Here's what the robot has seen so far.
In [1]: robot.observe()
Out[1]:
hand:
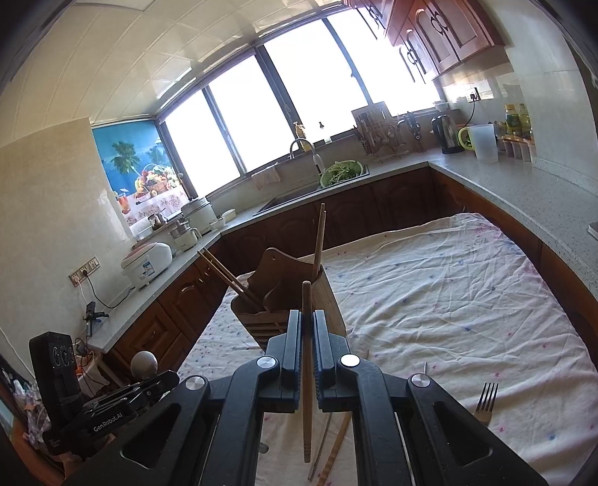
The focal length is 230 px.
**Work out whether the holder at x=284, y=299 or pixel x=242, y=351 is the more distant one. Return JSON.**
{"result": "pixel x=242, y=351"}

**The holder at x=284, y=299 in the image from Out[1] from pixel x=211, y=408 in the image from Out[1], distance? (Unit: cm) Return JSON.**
{"result_cm": 28.6}

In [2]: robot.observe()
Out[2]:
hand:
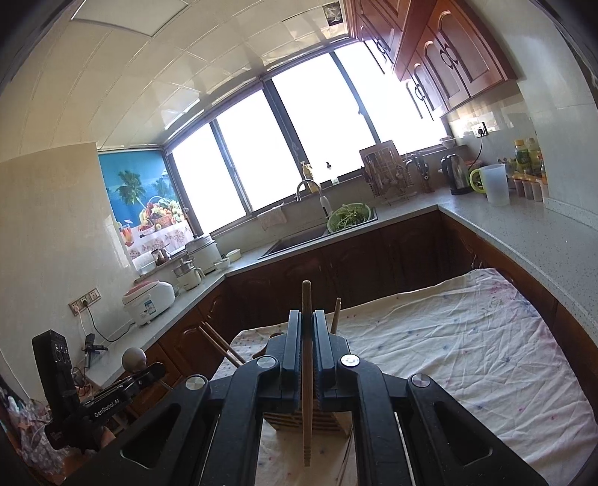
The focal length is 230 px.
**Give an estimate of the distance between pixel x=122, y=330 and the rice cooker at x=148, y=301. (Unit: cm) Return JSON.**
{"result_cm": 37.9}

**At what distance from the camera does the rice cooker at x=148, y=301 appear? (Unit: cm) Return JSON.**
{"result_cm": 111.0}

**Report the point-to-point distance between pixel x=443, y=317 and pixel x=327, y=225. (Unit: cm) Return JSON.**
{"result_cm": 115.2}

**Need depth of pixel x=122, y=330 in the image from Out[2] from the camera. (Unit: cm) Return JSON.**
{"result_cm": 112.2}

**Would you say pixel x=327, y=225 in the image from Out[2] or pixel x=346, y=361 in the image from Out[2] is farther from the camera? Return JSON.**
{"result": "pixel x=327, y=225 in the image from Out[2]"}

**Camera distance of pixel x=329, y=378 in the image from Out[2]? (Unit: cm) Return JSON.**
{"result_cm": 7.0}

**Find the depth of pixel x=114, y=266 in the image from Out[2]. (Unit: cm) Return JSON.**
{"result_cm": 125.9}

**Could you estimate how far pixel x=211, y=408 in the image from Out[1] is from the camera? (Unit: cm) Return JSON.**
{"result_cm": 5.7}

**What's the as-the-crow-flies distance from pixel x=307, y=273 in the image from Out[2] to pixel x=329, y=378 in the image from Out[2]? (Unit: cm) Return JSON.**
{"result_cm": 131.3}

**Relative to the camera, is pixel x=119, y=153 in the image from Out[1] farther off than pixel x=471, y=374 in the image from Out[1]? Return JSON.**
{"result": true}

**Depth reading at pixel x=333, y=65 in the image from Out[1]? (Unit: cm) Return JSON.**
{"result_cm": 151.3}

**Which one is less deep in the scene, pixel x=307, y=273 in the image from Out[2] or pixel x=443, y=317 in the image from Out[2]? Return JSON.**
{"result": "pixel x=443, y=317 in the image from Out[2]"}

